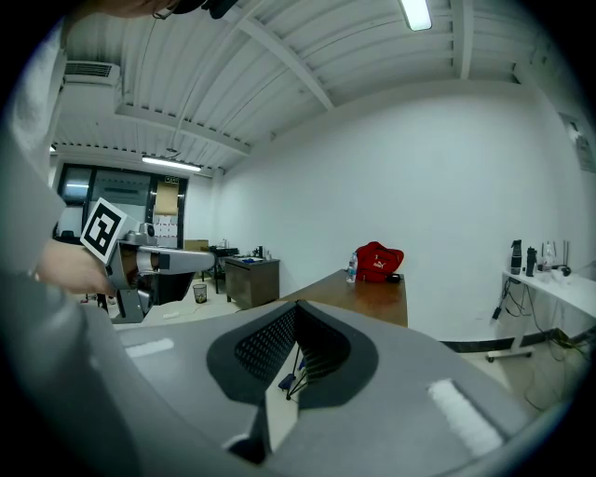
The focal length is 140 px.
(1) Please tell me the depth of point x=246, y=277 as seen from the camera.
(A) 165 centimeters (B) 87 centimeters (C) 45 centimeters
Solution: (A)
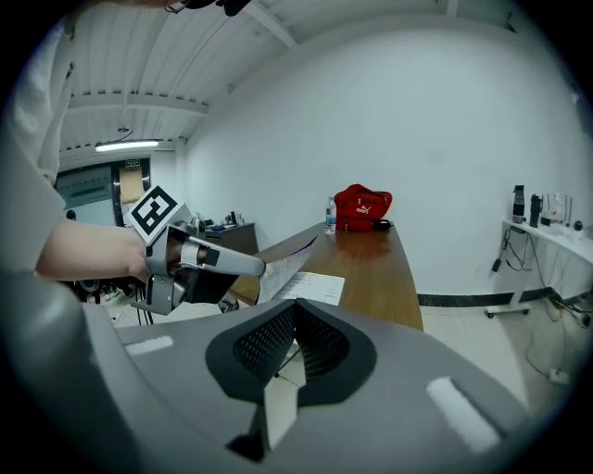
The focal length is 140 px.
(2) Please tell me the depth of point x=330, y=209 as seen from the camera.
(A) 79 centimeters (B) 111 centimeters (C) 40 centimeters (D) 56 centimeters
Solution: (A)
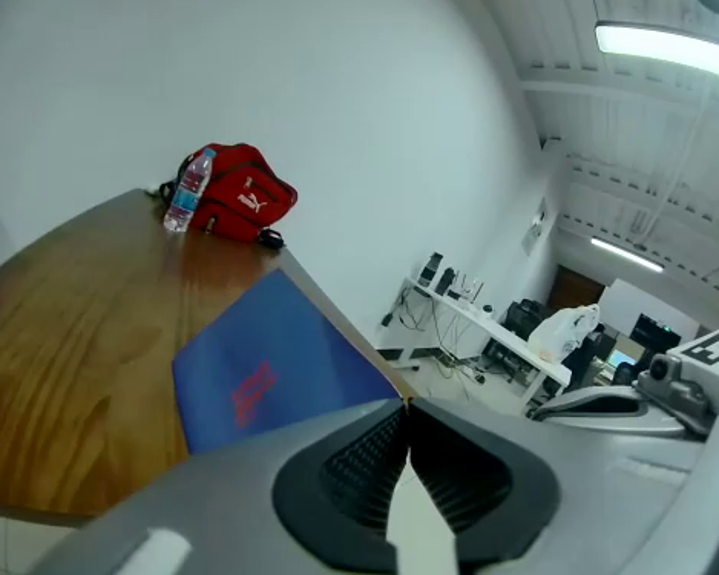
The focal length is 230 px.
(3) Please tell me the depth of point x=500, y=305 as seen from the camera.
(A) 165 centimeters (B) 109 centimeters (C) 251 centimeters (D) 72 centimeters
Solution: (C)
